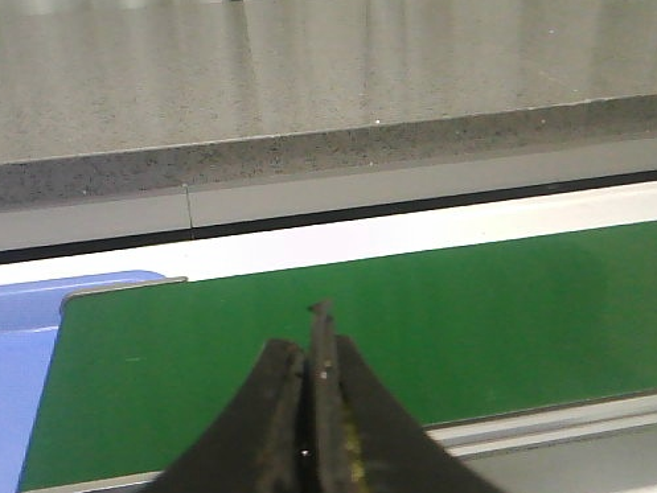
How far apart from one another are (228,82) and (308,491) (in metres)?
0.65

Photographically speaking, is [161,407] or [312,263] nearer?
[161,407]

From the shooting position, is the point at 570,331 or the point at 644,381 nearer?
the point at 644,381

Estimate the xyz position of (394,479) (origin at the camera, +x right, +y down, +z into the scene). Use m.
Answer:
(0.007, 0.025, 0.072)

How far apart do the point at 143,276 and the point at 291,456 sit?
43.3 cm

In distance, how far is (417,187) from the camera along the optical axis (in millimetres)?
612

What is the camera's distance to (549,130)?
0.60 meters

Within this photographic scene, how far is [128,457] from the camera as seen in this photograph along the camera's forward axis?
0.30 metres

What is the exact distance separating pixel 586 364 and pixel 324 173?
0.998 ft

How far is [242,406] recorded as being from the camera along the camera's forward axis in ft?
0.30

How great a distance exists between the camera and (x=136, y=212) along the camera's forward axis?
0.57 metres

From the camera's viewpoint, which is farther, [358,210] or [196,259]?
[358,210]

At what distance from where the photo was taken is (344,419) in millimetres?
86

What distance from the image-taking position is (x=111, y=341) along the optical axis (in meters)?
0.37

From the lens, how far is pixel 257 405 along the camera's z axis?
91mm

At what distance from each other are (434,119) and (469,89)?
92 mm

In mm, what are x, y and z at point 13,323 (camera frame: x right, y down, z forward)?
(-235, 57, 482)

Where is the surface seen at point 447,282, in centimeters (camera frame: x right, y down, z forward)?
(7.4, 2.2, 41.0)

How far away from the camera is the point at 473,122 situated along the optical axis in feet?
1.90

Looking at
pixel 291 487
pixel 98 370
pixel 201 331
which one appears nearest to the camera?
pixel 291 487

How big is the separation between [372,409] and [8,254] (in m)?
0.56

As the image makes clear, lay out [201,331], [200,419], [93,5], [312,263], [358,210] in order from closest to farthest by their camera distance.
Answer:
1. [200,419]
2. [201,331]
3. [312,263]
4. [358,210]
5. [93,5]

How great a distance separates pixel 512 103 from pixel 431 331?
1.013ft
